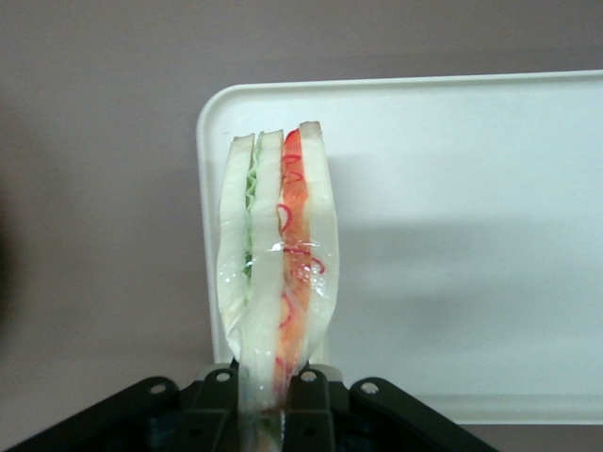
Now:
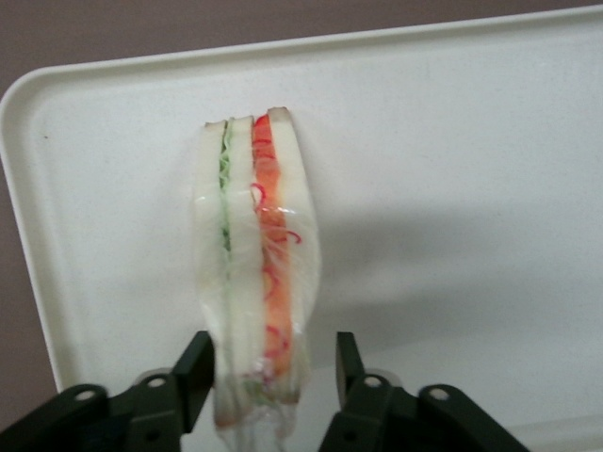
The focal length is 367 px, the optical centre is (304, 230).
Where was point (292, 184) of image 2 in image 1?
moved
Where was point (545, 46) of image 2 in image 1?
out of view
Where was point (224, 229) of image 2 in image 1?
moved
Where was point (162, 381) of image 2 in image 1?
on the gripper
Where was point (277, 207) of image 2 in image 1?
moved
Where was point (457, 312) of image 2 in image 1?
[518, 297]
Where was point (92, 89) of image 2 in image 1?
[265, 101]
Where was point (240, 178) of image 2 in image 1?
moved
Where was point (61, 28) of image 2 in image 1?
[248, 55]
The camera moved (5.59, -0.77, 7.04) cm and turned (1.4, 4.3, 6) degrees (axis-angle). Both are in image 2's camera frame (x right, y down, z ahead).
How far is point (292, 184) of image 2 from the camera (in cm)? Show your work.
Same point in image 1: it moved, so can't triangulate
Estimated depth ≈ 14.1 cm
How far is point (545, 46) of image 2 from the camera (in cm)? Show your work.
Same point in image 1: out of view, so can't triangulate
Estimated depth ≈ 20.3 cm
